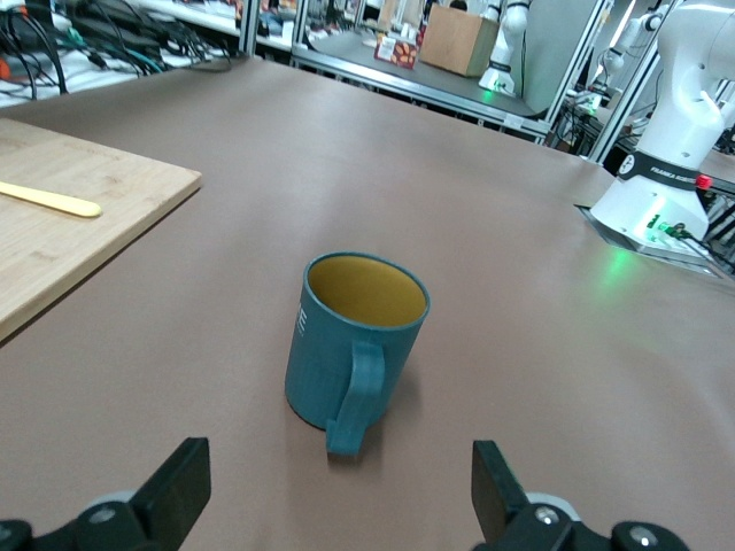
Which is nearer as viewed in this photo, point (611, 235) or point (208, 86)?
point (611, 235)

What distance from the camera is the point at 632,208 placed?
79.3 centimetres

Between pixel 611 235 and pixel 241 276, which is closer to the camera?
pixel 241 276

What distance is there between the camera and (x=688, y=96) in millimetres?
727

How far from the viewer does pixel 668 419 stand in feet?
1.32

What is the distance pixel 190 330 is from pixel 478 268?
1.174 ft

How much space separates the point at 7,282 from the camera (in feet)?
1.01

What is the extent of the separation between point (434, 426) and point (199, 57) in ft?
3.97

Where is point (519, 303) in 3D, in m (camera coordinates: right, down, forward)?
(0.171, 0.027, 0.512)

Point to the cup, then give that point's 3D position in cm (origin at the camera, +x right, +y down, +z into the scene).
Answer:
(346, 346), at (-1.4, 3.7, 25.3)

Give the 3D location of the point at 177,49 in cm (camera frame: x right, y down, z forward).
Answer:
(-51.1, -60.9, 116.6)

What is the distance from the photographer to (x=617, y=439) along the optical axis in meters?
0.36

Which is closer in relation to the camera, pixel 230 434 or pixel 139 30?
pixel 230 434

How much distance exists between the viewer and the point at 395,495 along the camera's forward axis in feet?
0.88

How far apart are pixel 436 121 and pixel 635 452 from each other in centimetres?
113.8

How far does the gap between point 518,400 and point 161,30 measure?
1246 millimetres

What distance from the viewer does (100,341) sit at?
30.5 centimetres

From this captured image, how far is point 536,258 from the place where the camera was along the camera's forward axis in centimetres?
64.0
